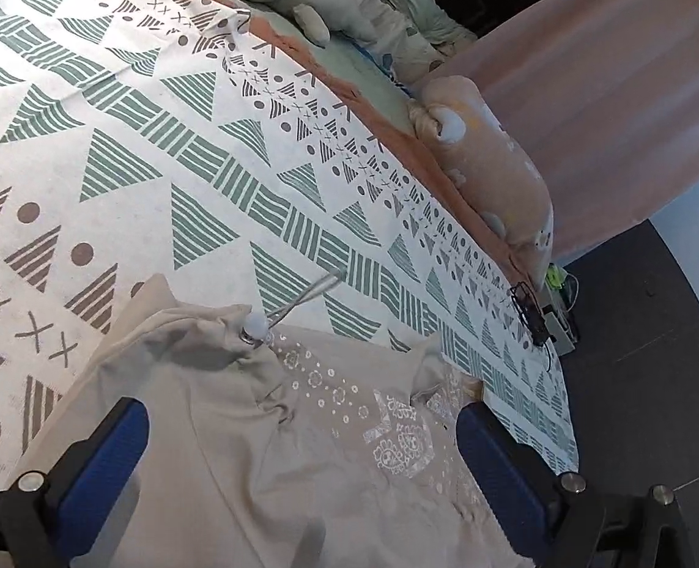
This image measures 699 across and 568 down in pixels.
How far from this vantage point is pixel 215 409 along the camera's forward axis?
0.586 ft

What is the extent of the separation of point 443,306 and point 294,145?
10.87 inches

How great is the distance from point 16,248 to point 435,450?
35.2 centimetres

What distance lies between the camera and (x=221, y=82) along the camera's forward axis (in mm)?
352

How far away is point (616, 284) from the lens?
5.288 ft

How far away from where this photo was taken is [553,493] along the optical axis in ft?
0.214

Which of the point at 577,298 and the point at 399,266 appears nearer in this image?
the point at 399,266

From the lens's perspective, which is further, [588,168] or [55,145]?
[588,168]

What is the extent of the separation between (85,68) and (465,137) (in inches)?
32.00

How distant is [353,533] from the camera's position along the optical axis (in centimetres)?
20.3

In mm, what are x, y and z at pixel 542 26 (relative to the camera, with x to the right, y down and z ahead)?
(707, -885, 959)

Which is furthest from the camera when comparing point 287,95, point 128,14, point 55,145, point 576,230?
point 576,230

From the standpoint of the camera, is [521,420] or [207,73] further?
[521,420]

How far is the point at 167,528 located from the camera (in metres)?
0.128

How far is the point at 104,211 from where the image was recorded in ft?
0.654

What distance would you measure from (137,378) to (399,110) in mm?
1002

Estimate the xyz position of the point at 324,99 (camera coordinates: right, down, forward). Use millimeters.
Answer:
(-32, -284, 532)

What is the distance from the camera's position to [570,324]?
160.0 centimetres

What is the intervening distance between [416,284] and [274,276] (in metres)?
0.215

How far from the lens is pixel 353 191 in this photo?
0.474m

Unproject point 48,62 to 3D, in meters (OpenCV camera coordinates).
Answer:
(-0.251, -0.200, 0.206)

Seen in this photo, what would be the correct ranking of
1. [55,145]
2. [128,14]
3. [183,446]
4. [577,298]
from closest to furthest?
[183,446] < [55,145] < [128,14] < [577,298]

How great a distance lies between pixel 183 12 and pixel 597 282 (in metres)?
2.065
